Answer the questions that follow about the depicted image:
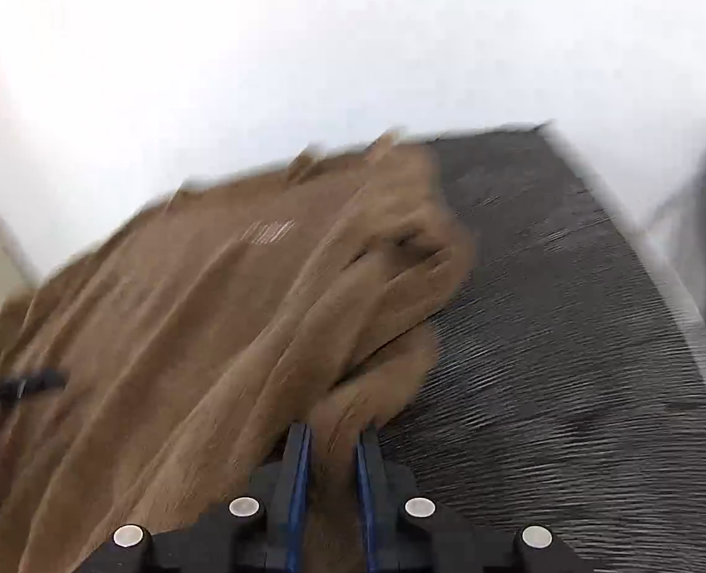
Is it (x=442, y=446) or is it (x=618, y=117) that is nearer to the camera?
(x=442, y=446)

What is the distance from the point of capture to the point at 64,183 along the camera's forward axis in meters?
0.688

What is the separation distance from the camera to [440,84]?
495 millimetres

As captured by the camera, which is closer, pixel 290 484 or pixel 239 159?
pixel 290 484

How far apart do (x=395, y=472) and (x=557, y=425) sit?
0.318 feet

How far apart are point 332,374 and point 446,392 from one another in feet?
0.190

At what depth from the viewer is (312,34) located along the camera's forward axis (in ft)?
1.562

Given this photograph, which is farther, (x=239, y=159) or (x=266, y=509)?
(x=239, y=159)

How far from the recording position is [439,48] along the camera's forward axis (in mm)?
459

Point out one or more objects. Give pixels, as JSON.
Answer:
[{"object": "brown fleece sweater", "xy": [179, 345]}]

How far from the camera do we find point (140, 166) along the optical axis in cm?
65.7

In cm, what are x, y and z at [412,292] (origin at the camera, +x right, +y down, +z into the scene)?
(3.2, 0.3, 20.2)

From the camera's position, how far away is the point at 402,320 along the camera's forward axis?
192 mm

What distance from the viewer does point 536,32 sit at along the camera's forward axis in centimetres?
40.4

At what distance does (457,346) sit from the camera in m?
0.195

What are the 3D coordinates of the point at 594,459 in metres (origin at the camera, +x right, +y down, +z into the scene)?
(0.104, 0.069, 0.126)

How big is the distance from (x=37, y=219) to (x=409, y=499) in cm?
111.4

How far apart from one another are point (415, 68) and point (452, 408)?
494 mm
